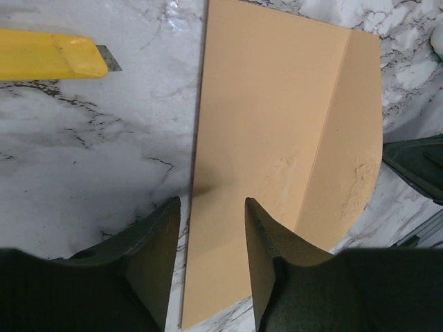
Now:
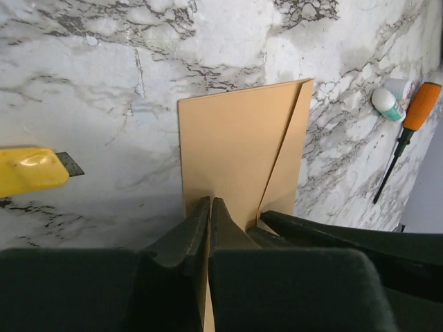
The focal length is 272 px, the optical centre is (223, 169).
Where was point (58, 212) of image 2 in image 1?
[99, 111]
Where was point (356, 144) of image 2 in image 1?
[408, 93]
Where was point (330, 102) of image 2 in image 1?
[379, 37]
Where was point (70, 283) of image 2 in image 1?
on the gripper
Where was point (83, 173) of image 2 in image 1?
[120, 69]
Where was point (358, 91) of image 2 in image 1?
[415, 28]
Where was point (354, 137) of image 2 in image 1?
[406, 85]
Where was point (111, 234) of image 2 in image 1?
[146, 143]
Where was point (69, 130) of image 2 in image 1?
[108, 27]
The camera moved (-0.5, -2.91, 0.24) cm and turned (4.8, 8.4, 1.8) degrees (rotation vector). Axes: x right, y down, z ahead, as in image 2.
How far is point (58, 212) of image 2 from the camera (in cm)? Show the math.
In image 1: (99, 111)
Lens distortion: small
Without the rotation = (99, 111) rotated by (-4.8, -8.4, -1.8) degrees = (48, 136)
Shift in y = 136 - 212 = -76 px
Pixels from centre = 136 - 169 = -33 px
Depth = (focal length * move down - pixels from centre * move ahead) / shift = (272 * (-2.91) - (-33) * 0.24) / (-76) = (-791.52 - (-7.92)) / (-76) = -783.6 / (-76) = 10.3 cm
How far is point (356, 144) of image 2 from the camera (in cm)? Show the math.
In image 1: (408, 93)
Lens distortion: small
Without the rotation = (408, 93) rotated by (-4.8, -8.4, -1.8) degrees = (350, 118)
Shift in y = 118 - 144 = -26 px
Pixels from centre = 118 - 169 = -51 px
Depth = (focal length * move down - pixels from centre * move ahead) / shift = (272 * (-2.91) - (-51) * 0.24) / (-26) = (-791.52 - (-12.24)) / (-26) = -779.28 / (-26) = 30.0 cm
